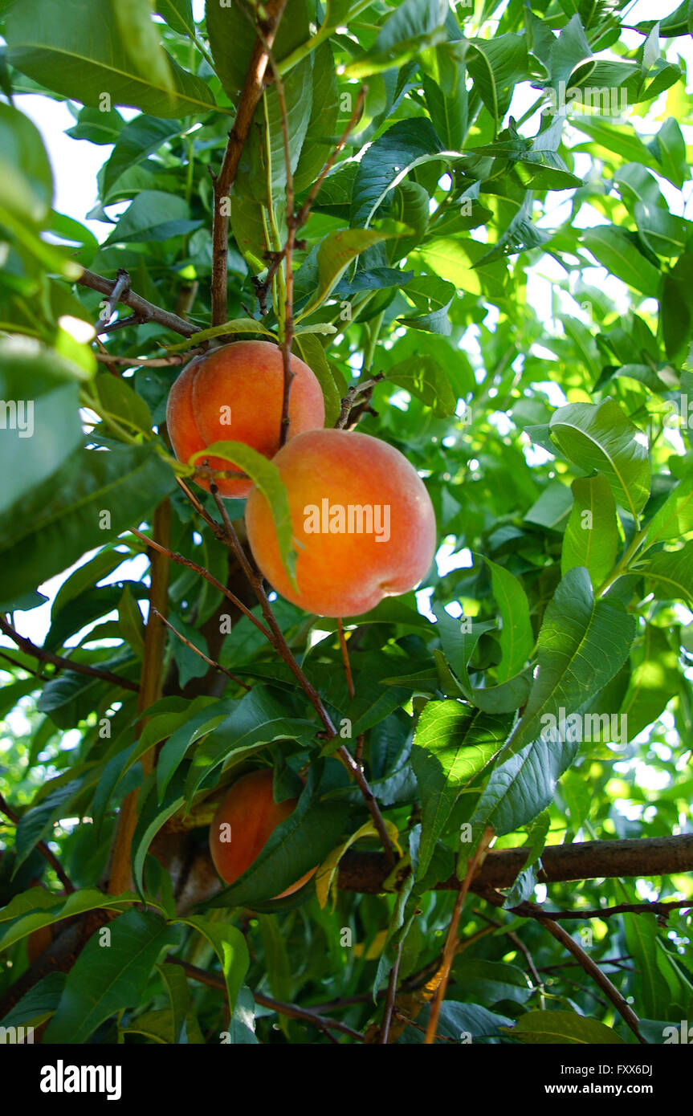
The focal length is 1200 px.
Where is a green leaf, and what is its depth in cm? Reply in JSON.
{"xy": [570, 664], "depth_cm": 50.6}
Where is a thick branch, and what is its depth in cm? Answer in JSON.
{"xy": [139, 303], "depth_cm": 49.4}
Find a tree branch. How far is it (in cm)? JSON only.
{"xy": [145, 697], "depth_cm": 70.6}
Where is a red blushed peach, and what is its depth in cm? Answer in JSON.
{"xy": [346, 523], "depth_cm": 43.6}
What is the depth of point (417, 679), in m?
0.592
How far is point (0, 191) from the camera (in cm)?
31.4
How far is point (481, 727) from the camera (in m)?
0.570
